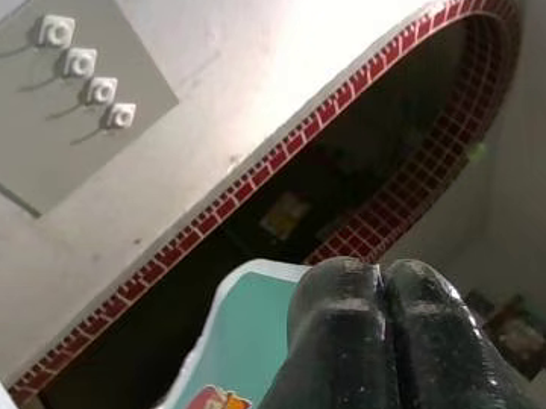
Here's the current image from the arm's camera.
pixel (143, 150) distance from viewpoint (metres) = 1.098
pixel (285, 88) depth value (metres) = 1.275
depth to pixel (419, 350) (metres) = 0.067
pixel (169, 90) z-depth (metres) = 1.051
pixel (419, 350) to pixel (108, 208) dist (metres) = 1.107
